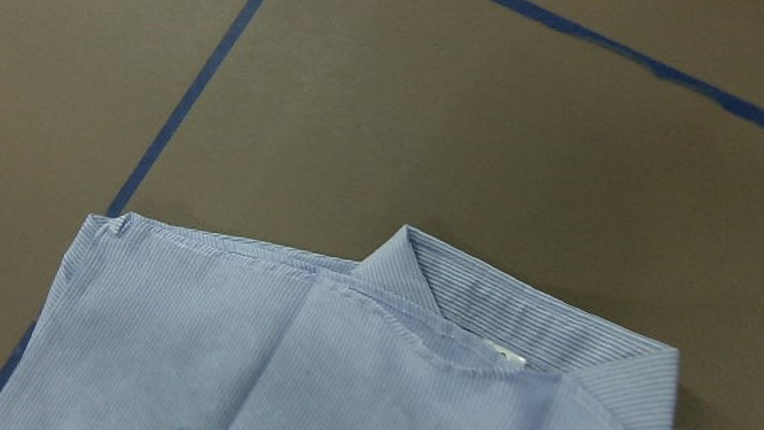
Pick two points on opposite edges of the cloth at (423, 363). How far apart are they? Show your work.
Actual span ≈ 38.2 cm
Opposite edges: (21, 360), (675, 366)
Span in the image = sqrt((675 - 21)^2 + (366 - 360)^2) = 654 px
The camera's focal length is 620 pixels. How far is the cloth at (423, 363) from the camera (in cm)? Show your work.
Distance from the camera = focal length * actual span / span in the image = 620 * 38.2 / 654 = 36.2 cm
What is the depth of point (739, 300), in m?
0.32
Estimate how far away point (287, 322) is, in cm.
35.5
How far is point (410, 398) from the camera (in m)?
0.33
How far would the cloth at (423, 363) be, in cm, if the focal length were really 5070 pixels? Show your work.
Distance from the camera = focal length * actual span / span in the image = 5070 * 38.2 / 654 = 296.1 cm
